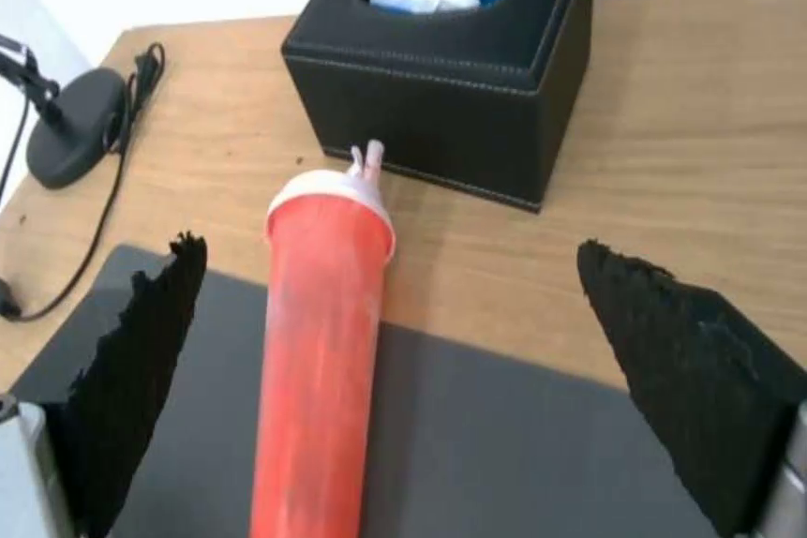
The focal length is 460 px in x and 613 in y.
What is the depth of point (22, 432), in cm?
6.6
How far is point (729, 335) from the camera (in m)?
0.08
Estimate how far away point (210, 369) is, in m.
0.36
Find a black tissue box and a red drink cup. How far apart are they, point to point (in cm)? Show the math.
Black tissue box: pixel (465, 93), depth: about 28.9 cm
Red drink cup: pixel (330, 231), depth: about 28.2 cm
Gap across the image: about 10.8 cm
Depth gap = 28.9 - 28.2 = 0.7 cm
Straight-line distance = sqrt(gap across the image^2 + depth gap^2) = sqrt(10.8^2 + 0.7^2) = 10.8 cm
